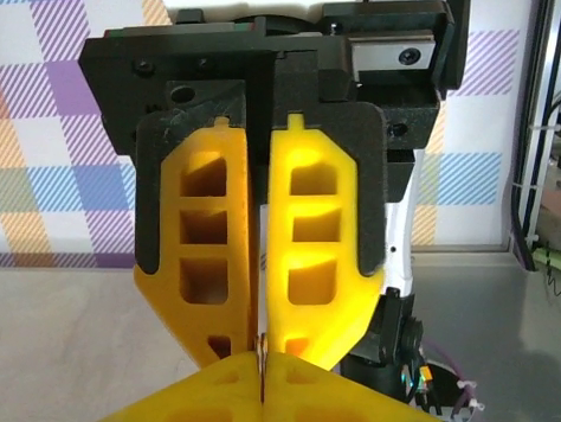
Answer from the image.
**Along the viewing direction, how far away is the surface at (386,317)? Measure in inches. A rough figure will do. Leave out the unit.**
17

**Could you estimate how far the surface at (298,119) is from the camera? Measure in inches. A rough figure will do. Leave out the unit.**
4

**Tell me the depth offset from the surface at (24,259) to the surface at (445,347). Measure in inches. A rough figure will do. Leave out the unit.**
-12

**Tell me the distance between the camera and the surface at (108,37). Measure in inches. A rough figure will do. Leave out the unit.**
5

